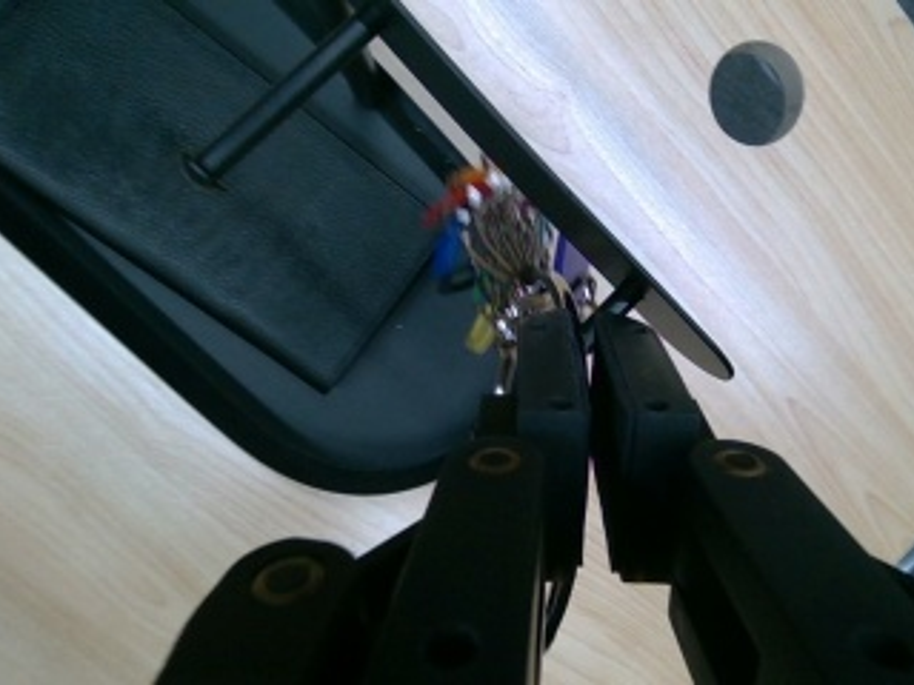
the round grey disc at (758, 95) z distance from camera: 12.0 in.
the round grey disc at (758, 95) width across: 1.9 in.
